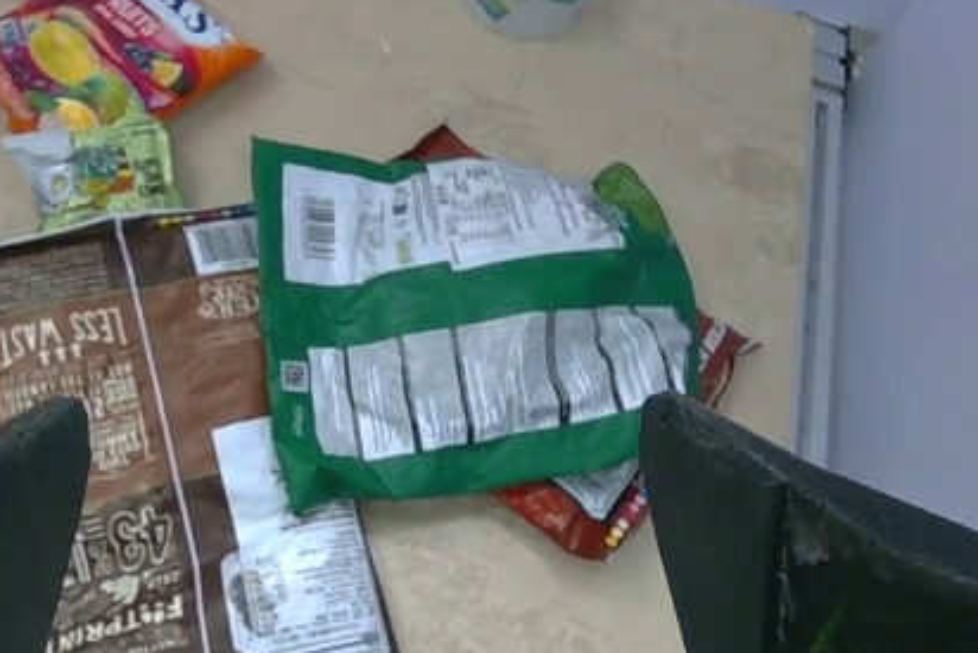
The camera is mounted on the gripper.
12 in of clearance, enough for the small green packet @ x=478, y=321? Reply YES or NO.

YES

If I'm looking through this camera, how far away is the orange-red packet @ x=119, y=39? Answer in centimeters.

It's 52.6 cm away.

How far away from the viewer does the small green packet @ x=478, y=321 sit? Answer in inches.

Looks like 18.5 in.

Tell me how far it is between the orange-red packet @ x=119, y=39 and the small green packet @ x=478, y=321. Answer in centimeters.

Estimated: 25.9 cm.

